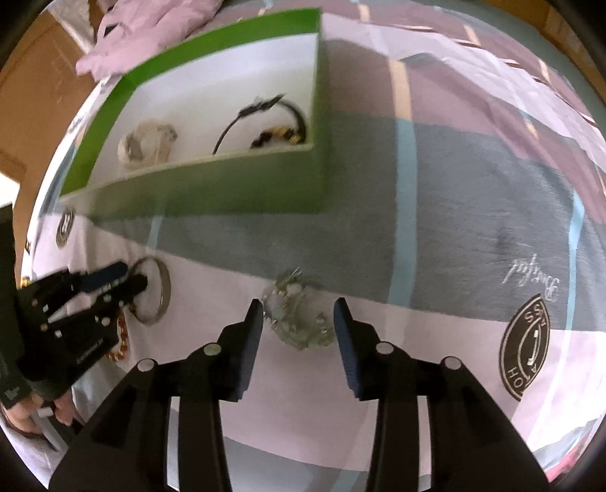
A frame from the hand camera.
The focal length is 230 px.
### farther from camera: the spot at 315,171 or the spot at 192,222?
the spot at 192,222

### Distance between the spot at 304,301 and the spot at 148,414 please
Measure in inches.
4.4 inches

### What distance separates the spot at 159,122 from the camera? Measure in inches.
7.6 inches

